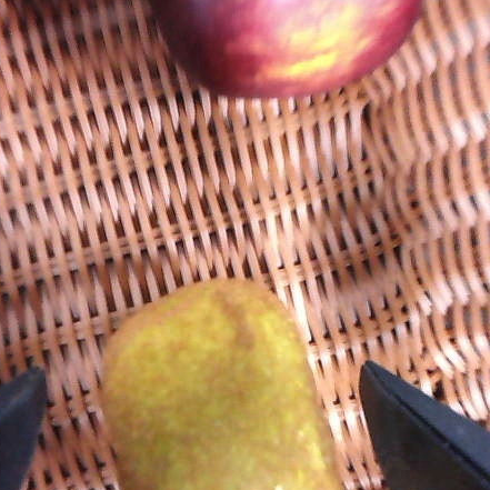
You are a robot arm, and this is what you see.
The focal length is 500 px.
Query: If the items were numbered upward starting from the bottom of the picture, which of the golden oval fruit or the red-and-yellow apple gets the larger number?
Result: the red-and-yellow apple
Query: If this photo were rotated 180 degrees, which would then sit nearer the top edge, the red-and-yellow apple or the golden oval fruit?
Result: the golden oval fruit
